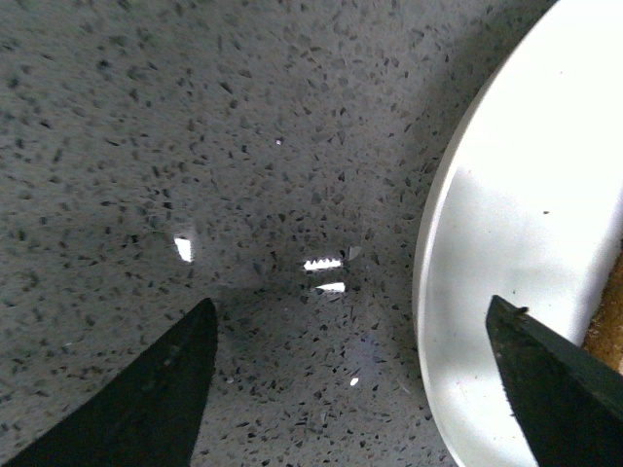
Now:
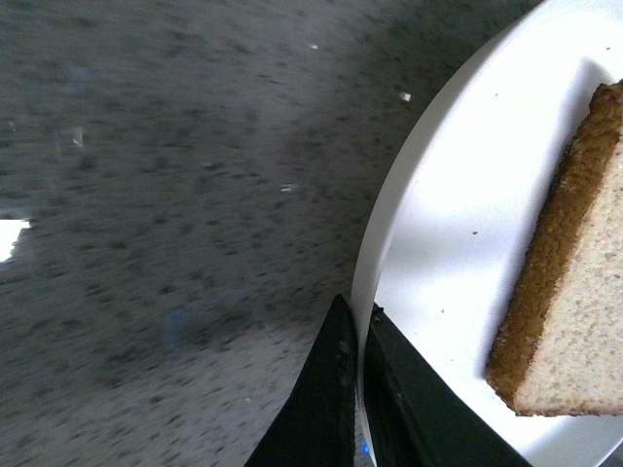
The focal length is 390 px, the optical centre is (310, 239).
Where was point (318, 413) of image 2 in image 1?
on the gripper
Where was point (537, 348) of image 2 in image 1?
out of view
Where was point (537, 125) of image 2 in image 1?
out of view
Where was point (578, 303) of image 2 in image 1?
out of view
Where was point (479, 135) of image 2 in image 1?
out of view
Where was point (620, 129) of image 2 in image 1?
out of view
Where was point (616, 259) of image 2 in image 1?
out of view
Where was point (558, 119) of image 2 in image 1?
out of view
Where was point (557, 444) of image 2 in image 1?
out of view
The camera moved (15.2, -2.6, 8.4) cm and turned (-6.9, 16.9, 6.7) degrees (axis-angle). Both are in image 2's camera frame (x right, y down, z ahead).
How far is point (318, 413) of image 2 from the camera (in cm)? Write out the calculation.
In image 1: it moves with the camera, so can't triangulate
Depth ~ 6.3 cm
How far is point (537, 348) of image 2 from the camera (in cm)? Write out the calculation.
In image 1: out of view, so can't triangulate
Depth ~ 12.6 cm
